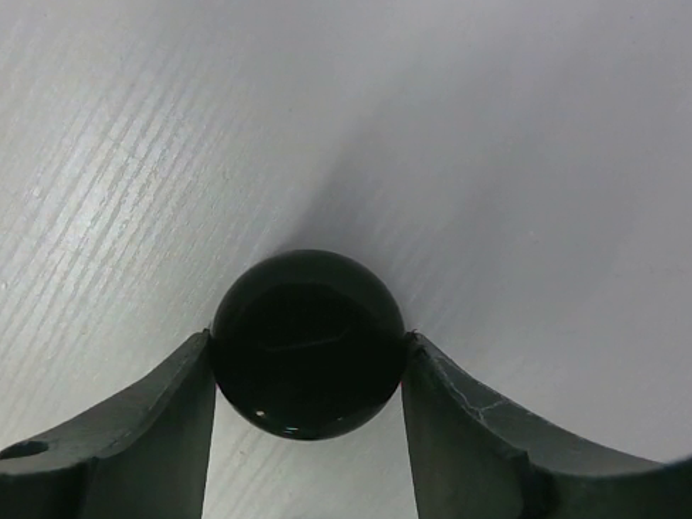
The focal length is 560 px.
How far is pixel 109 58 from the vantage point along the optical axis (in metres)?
0.13

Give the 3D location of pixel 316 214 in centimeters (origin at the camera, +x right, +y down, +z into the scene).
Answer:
(-0.8, -1.1, 14.4)

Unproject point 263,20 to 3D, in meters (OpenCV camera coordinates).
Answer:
(-0.020, -0.057, 0.133)

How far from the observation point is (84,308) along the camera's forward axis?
0.480ft

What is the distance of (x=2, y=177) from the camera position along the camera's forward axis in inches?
5.43

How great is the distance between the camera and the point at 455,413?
0.09 m

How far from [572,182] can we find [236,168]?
8.6 centimetres

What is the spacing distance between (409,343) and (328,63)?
0.07 m

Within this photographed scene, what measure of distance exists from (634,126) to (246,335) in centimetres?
10.9

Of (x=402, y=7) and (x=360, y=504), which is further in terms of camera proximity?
(x=360, y=504)

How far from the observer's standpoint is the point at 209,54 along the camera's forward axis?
134mm

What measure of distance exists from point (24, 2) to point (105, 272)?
68mm

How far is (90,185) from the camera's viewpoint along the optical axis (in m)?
0.14

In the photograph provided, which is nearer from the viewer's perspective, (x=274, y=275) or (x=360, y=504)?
(x=274, y=275)

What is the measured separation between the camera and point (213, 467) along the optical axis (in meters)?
0.16

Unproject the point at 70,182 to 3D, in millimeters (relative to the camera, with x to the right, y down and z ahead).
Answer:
(-71, -20, 139)

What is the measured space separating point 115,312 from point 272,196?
54mm

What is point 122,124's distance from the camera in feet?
0.45

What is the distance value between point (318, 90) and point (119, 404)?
3.41 inches

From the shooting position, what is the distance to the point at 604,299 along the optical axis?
15.3 cm
